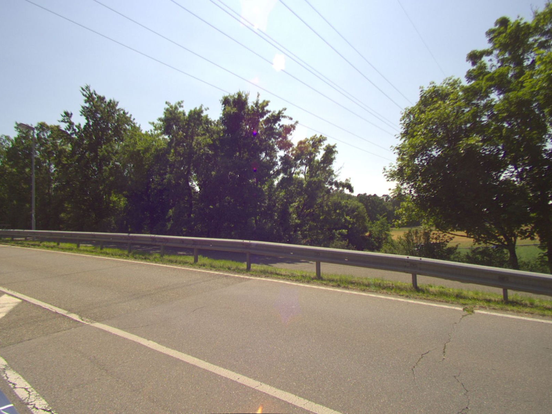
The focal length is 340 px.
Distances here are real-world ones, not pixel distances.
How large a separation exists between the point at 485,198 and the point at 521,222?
2818 millimetres

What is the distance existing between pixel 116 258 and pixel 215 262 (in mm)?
3528

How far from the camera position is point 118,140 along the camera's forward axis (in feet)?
87.3

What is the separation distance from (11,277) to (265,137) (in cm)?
1145

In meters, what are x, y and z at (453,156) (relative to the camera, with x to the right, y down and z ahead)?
(5.97, -1.66, 12.09)

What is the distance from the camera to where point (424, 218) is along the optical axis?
50.0 ft

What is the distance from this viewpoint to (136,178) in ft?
67.9

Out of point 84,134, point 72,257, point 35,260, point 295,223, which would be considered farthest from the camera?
point 84,134

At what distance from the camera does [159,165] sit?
1784cm

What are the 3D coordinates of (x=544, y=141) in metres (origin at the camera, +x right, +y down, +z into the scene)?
(7.67, -1.83, 10.47)

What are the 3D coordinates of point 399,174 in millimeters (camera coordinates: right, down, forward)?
(4390, -1148, 12649)

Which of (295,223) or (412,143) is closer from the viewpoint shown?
(412,143)

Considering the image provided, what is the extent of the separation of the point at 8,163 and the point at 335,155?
28.8m

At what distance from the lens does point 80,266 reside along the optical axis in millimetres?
10105

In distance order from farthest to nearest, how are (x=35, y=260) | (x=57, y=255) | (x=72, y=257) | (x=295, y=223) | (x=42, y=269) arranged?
1. (x=295, y=223)
2. (x=57, y=255)
3. (x=72, y=257)
4. (x=35, y=260)
5. (x=42, y=269)

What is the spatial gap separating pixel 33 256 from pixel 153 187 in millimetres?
8020

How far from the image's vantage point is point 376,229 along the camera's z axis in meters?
55.7

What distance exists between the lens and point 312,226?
1863 cm

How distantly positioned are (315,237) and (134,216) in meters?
13.2

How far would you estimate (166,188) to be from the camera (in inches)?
717

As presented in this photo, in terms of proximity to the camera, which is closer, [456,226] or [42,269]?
[42,269]

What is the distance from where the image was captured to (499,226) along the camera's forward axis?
11.9 m

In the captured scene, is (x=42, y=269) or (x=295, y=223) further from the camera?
(x=295, y=223)
